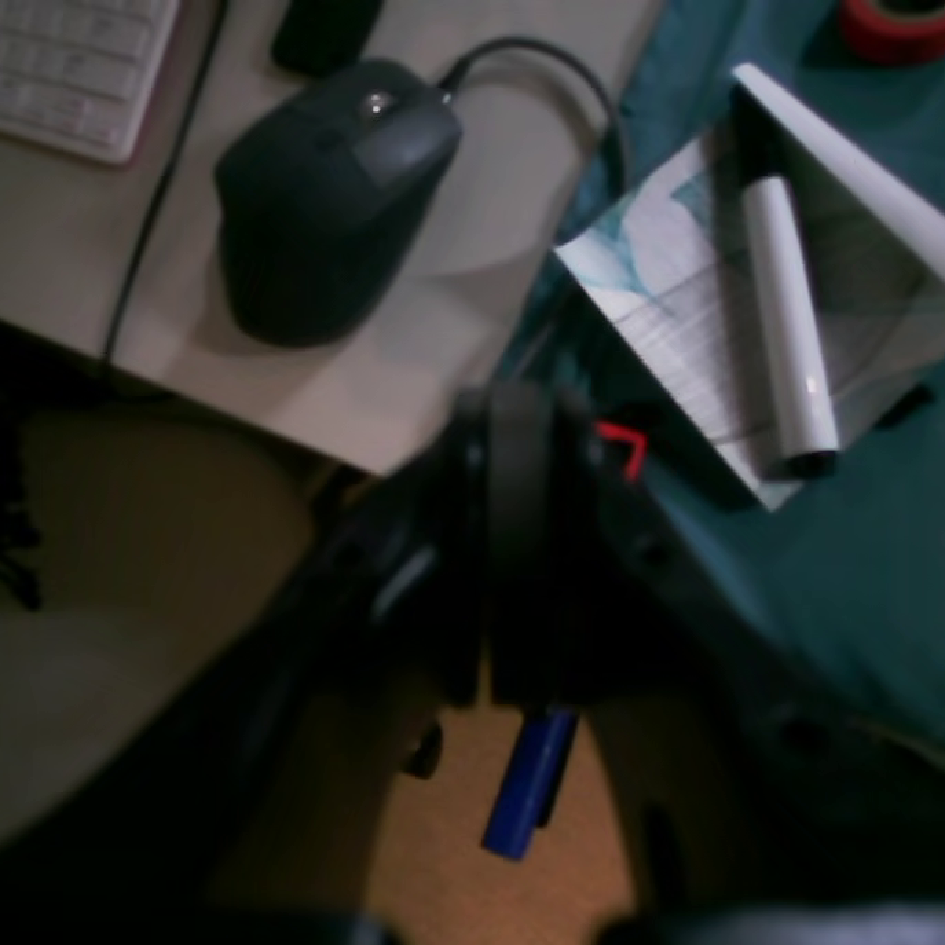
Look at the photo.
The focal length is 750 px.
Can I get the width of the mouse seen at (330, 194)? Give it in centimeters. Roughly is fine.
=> Approx. 7 centimeters.
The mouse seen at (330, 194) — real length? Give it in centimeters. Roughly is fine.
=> Approx. 12 centimeters.
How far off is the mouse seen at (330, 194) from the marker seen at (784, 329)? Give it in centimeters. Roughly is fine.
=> Approx. 16 centimeters.
